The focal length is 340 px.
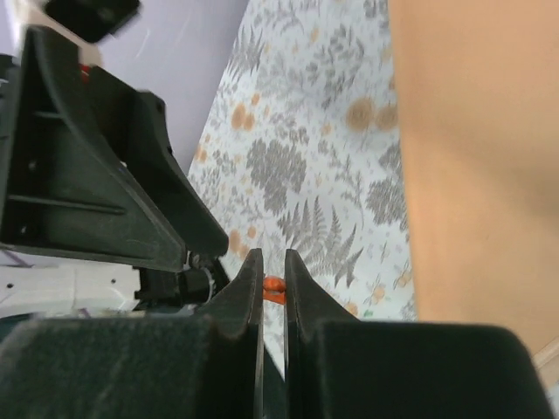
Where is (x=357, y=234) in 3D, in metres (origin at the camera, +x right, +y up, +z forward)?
(0.087, -0.023, 0.383)

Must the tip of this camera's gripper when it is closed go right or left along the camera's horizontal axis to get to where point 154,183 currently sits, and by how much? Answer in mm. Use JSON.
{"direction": "left", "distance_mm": 78}

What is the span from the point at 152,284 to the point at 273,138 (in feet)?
0.95

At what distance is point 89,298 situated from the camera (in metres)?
0.47

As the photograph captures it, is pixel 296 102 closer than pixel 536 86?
No

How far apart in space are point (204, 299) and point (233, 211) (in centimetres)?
16.3

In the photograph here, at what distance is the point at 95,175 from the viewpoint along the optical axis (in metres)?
0.16

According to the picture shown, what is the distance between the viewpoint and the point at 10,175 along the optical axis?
14.7cm

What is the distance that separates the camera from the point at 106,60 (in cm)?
60.7

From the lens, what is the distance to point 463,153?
29.7 cm

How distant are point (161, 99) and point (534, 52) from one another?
0.28 meters

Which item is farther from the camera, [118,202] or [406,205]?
[406,205]

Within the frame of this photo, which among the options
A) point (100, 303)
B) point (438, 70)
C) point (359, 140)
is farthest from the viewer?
point (100, 303)

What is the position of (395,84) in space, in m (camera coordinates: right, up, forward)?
(0.121, 0.136, 0.359)

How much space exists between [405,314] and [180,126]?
606 mm

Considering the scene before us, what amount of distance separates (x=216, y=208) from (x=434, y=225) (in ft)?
1.40

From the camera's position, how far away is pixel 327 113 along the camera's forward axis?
17.09 inches

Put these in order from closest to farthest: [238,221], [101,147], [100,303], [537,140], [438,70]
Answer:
[101,147] < [537,140] < [438,70] < [100,303] < [238,221]

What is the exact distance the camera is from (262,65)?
565mm

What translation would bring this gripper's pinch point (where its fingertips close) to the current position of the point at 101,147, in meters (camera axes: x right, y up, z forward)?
(-0.081, 0.050, 0.008)

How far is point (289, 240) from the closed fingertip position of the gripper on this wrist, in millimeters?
325

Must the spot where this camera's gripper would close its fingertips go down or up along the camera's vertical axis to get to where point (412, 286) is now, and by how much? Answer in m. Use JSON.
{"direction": "down", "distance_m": 0.051}

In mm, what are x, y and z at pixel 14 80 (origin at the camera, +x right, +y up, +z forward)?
(-120, 60, 154)

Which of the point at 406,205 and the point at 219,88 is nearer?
the point at 406,205

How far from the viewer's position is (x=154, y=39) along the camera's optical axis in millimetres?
621

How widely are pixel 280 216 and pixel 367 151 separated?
165 millimetres

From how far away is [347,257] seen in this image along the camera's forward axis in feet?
1.28
